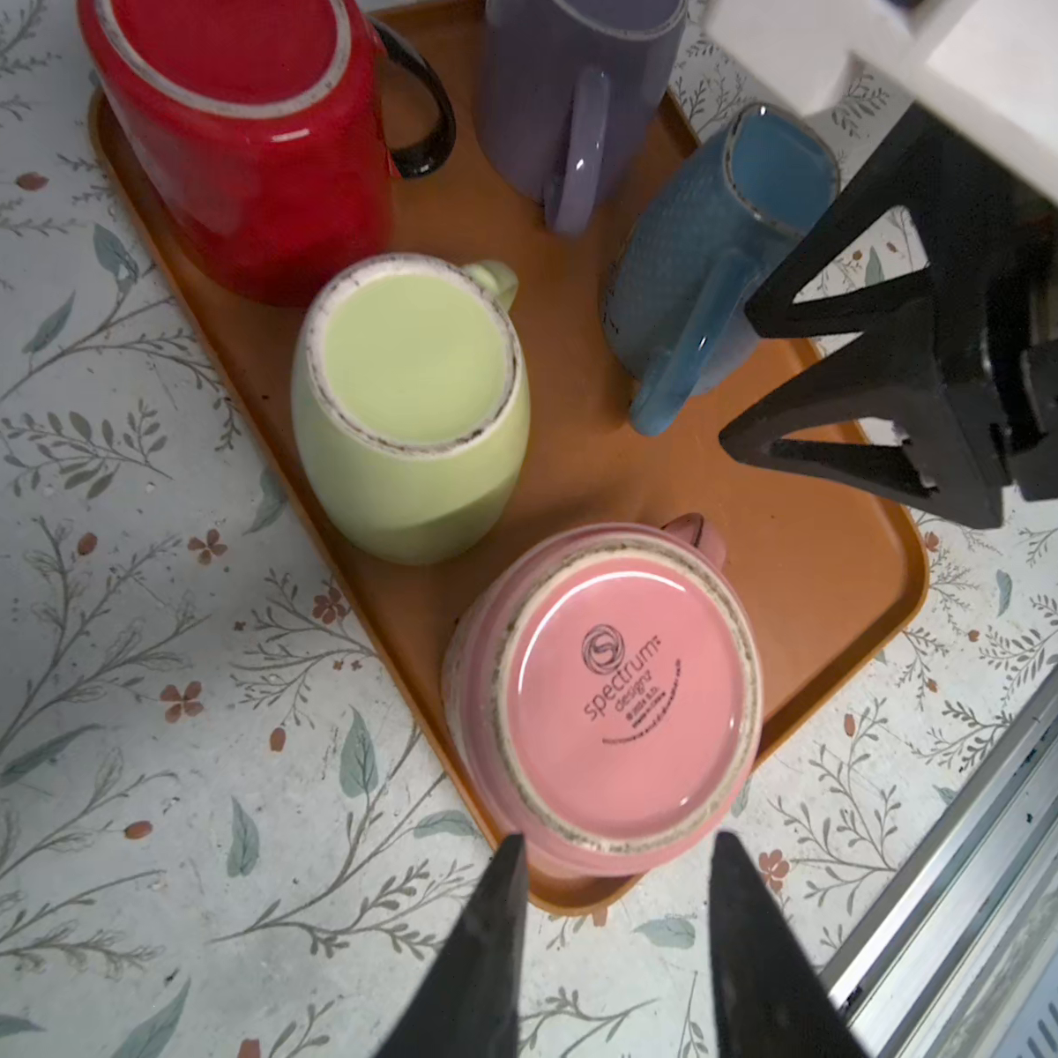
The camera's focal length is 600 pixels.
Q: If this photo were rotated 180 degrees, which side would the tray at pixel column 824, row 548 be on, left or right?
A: left
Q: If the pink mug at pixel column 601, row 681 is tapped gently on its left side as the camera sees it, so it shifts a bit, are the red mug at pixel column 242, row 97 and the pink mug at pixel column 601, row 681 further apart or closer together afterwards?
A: further apart
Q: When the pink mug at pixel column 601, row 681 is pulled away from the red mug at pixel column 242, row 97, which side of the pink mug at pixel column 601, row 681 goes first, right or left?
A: right
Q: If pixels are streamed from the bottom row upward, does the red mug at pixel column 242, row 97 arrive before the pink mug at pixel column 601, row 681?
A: no
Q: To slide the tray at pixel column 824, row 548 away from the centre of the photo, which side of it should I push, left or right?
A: left
